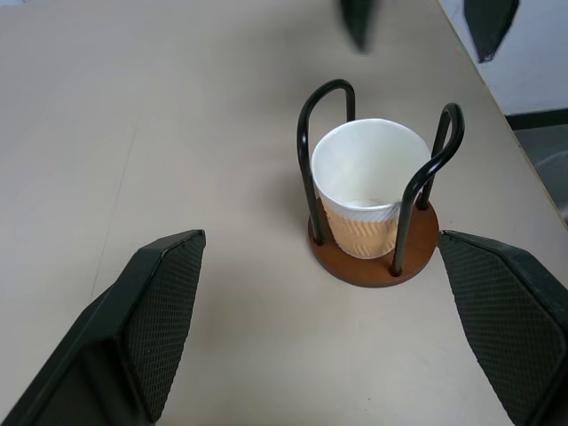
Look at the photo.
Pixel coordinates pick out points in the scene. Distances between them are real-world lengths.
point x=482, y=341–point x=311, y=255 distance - 20.6 cm
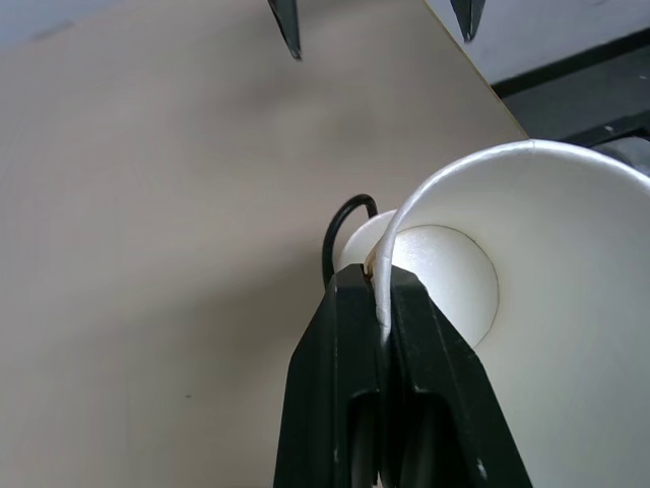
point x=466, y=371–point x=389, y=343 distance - 1.3 cm
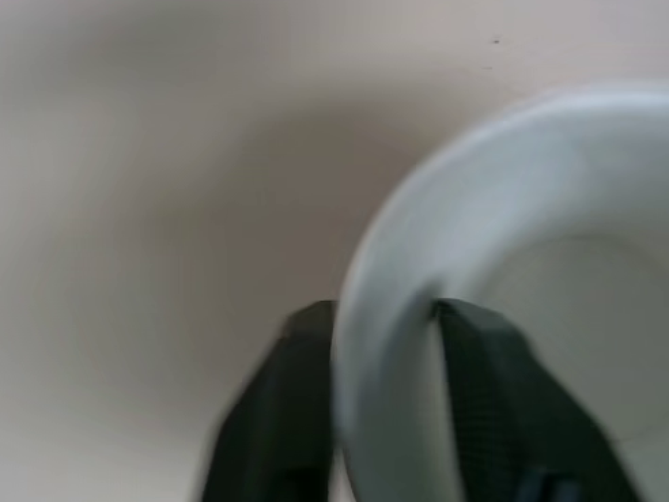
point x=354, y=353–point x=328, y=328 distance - 0.7 cm
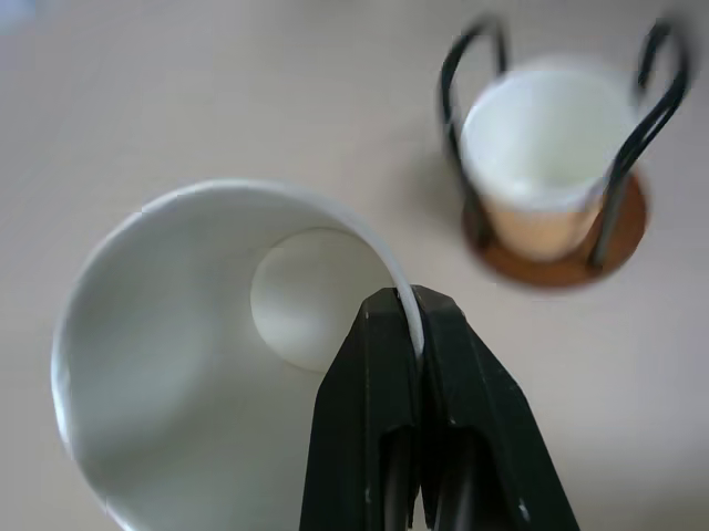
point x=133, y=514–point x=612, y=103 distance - 23.4 cm
